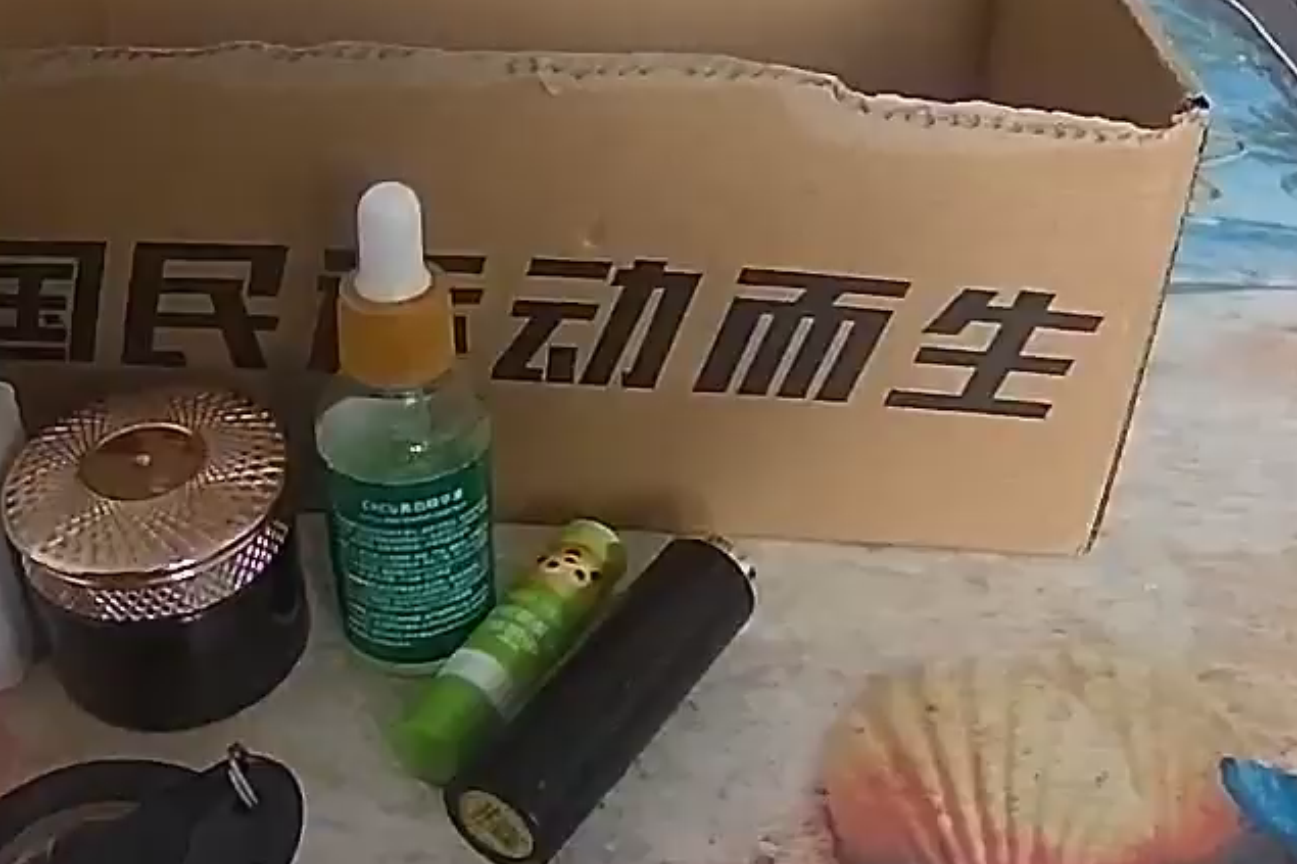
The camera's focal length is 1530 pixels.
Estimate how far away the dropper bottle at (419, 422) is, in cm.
28.1
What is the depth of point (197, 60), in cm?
25.4
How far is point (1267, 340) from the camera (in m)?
0.421
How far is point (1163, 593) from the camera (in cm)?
33.5
